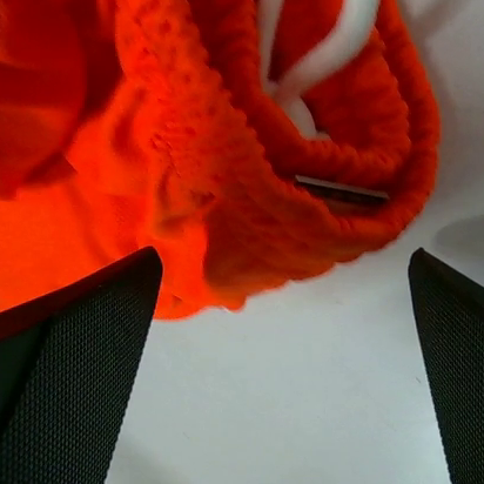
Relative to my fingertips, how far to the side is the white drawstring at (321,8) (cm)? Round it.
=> Something like 1 cm right.
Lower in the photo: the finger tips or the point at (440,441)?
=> The point at (440,441) is lower in the photo.
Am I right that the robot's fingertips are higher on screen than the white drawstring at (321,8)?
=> No.
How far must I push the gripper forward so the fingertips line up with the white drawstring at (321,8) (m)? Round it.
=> Estimated 0.04 m.
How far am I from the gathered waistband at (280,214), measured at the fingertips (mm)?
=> The gap is 39 mm.
